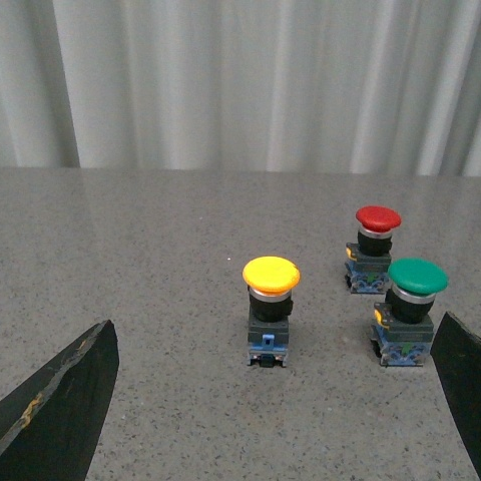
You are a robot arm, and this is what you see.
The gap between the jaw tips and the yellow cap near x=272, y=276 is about 169 millimetres.
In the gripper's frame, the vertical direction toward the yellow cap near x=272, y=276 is down.
